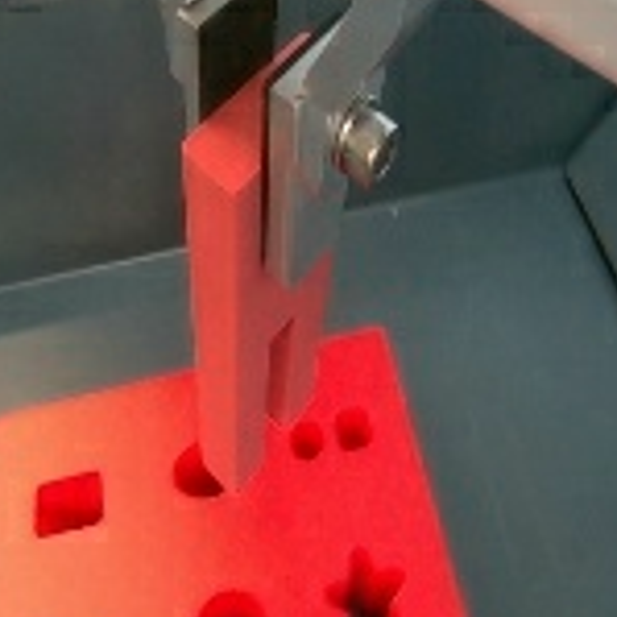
- pixel of the peg: 242,312
- the spot at 22,155 distance from lens: 40.9 cm
